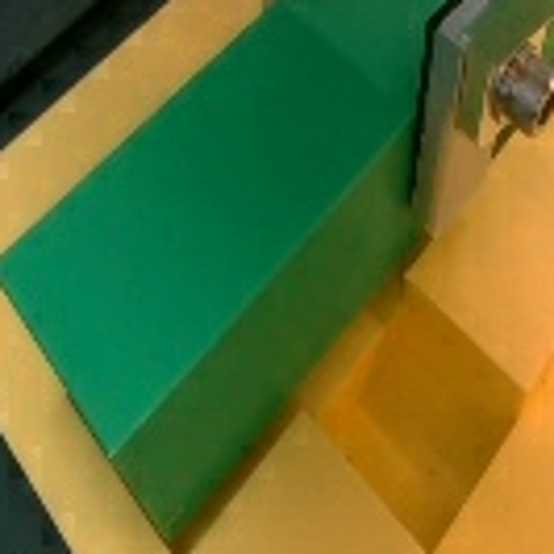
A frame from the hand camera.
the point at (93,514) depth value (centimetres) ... 13.5
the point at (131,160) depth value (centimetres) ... 11.7
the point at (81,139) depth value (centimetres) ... 17.6
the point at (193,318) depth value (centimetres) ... 10.4
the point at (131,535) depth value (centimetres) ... 13.2
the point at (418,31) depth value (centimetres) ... 12.6
